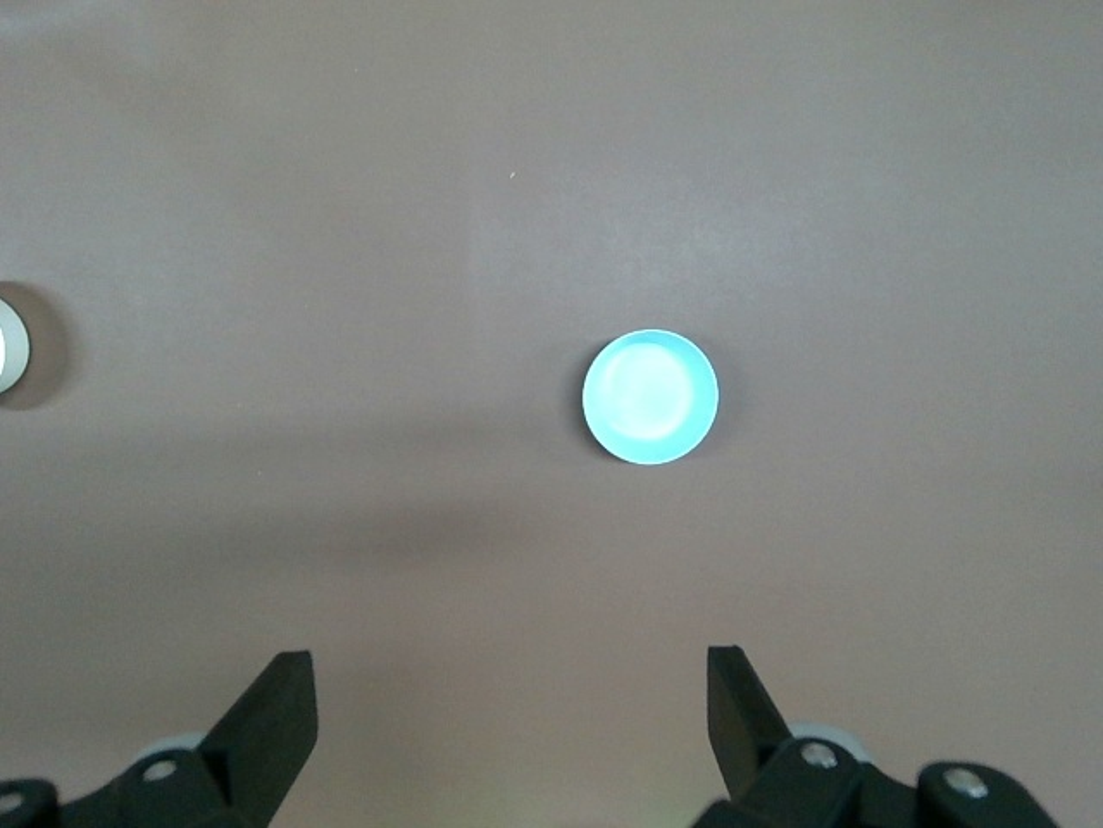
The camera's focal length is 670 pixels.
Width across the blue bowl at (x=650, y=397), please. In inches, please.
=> about 5.0 in
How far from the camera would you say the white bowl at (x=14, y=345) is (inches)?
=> about 23.7 in
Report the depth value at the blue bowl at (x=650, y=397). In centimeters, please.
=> about 62.7 cm
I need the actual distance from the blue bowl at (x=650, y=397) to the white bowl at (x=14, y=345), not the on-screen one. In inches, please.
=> about 23.0 in
